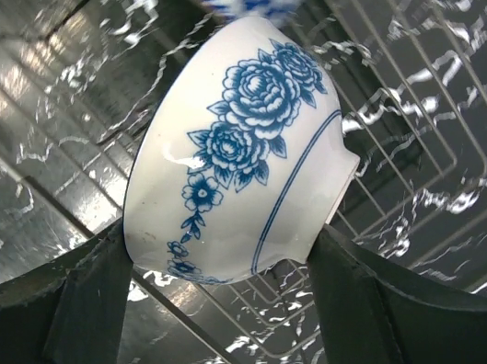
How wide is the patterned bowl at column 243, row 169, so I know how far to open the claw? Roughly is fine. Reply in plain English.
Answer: The patterned bowl at column 243, row 169 is roughly 7 cm across.
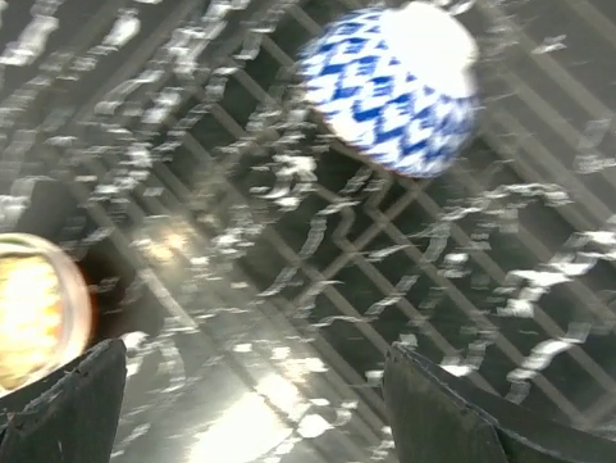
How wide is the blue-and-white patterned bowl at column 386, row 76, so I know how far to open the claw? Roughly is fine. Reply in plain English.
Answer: The blue-and-white patterned bowl at column 386, row 76 is roughly 10 cm across.
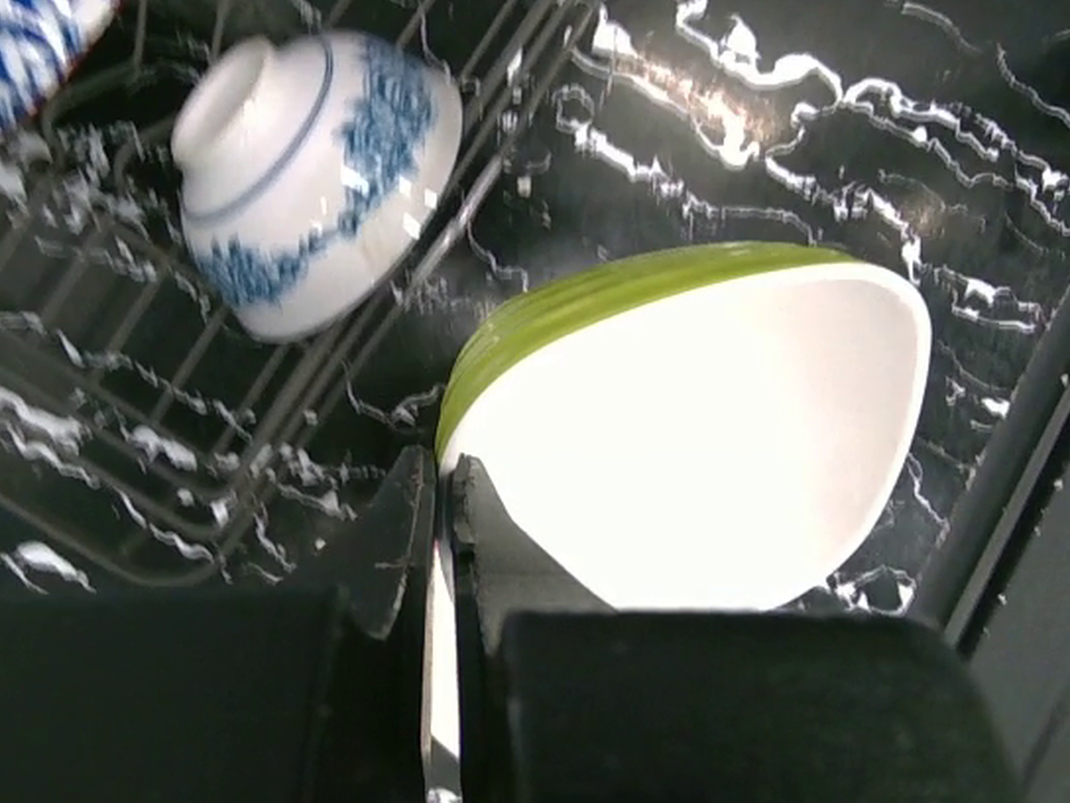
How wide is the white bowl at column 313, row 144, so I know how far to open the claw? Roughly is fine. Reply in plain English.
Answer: The white bowl at column 313, row 144 is roughly 9 cm across.
